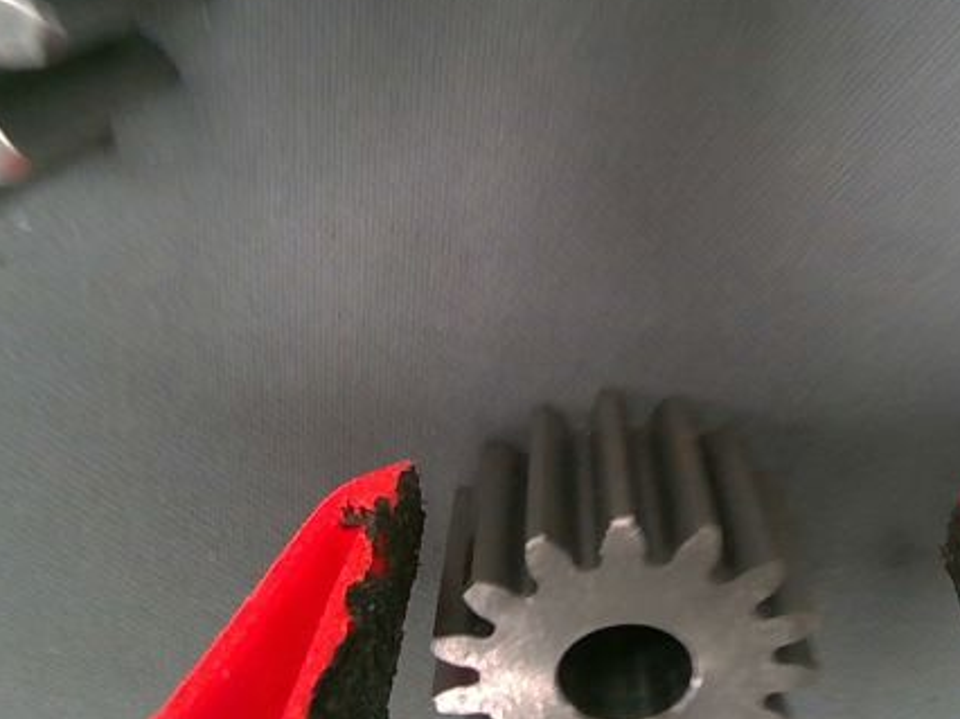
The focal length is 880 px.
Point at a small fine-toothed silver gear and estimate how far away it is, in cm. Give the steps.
Position in the image: (598, 539)
Endpoints: (440, 597), (776, 597)
Size in the image = 776 - 440 = 336 px
True size ≈ 3.8 cm
Distance = focal length · true size / size in the image = 880 · 3.8 / 336 = 10.0 cm
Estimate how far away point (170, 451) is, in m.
0.111
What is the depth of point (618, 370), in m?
0.109
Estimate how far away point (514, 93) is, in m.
0.094
